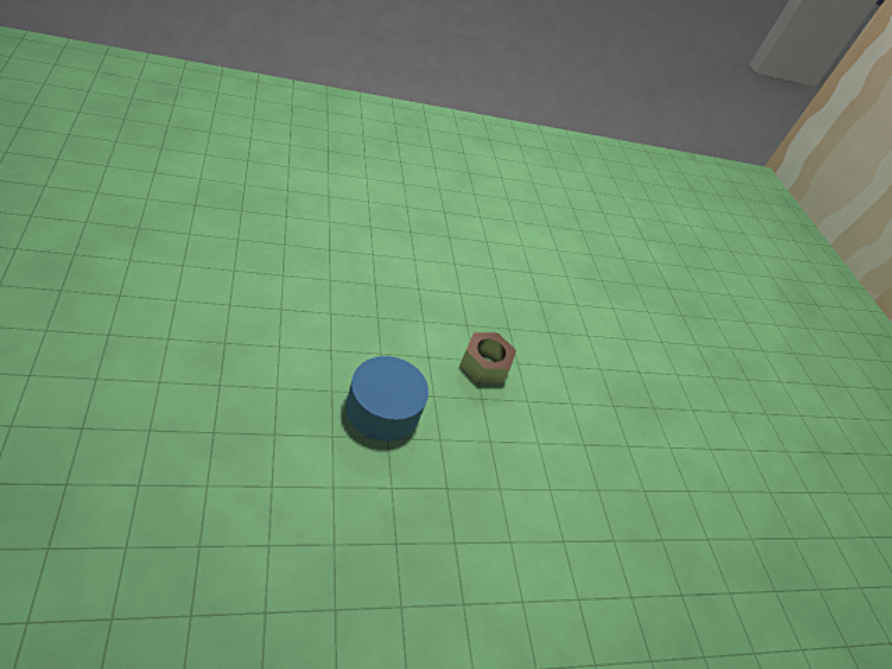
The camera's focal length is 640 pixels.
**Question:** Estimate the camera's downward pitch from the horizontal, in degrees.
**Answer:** 45

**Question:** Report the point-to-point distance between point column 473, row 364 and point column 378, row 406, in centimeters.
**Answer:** 10.1

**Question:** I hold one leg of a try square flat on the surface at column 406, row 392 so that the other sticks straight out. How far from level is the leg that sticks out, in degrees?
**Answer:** 90

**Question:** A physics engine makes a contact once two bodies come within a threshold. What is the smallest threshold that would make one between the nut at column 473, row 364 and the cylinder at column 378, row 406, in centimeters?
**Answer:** 5.3

